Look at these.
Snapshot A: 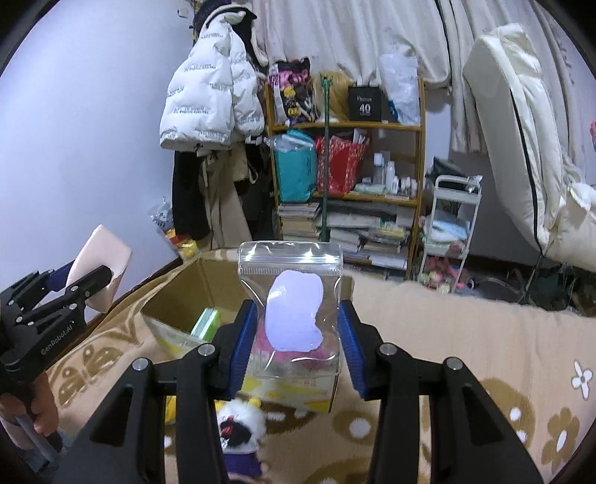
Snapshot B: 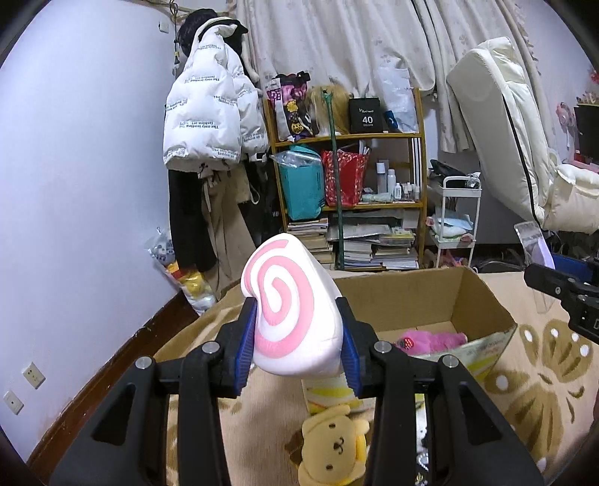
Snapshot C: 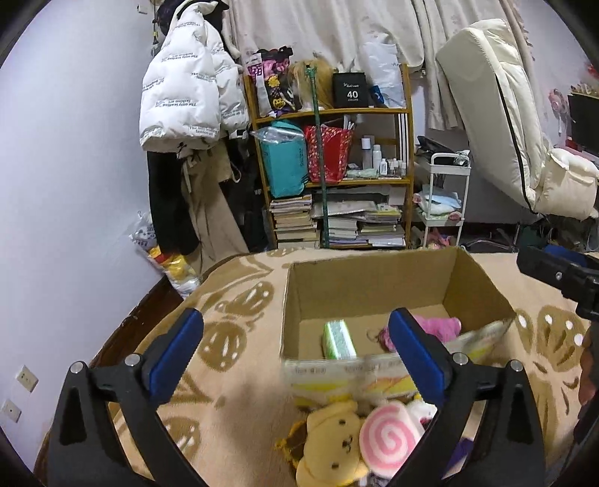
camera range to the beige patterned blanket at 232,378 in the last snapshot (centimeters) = 26.8
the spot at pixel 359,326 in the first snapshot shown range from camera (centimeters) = 9.5
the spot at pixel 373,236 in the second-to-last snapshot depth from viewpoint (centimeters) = 107.6
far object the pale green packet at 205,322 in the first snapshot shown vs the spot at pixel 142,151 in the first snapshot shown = spot at pixel 142,151 in the first snapshot shown
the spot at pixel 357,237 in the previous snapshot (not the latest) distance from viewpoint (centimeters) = 107.4
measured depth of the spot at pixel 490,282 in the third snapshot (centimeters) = 19.6
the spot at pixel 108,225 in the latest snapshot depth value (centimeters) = 76.9
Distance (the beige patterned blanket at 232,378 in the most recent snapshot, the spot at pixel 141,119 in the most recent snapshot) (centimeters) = 73.0
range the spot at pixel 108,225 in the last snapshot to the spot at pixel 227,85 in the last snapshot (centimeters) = 77.2
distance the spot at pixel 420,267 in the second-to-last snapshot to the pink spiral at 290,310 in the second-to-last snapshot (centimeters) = 114.1
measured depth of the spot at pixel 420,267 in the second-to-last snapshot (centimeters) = 104.9
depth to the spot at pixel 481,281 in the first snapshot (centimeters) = 92.5
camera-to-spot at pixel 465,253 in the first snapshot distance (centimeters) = 71.6
